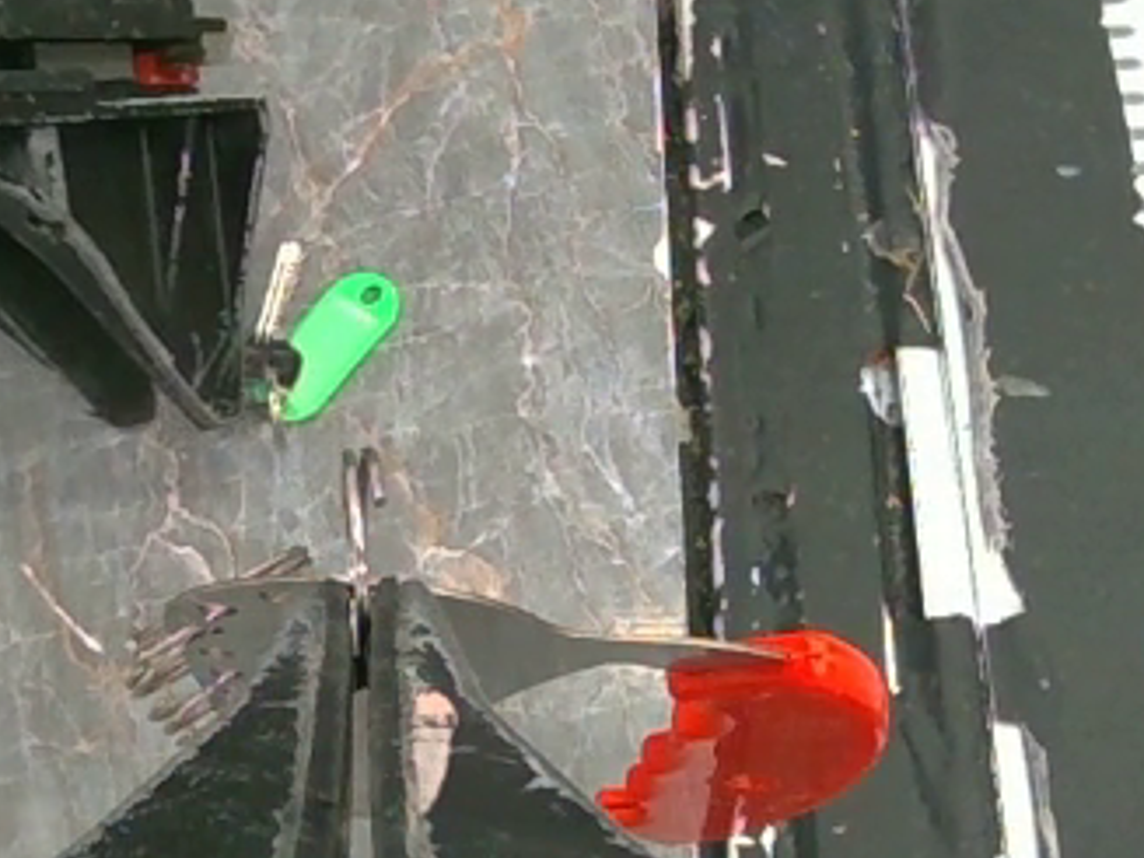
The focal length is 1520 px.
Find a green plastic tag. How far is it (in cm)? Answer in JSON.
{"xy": [351, 316], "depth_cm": 40.3}
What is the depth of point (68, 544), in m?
0.398
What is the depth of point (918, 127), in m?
0.399
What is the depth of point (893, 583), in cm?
35.9
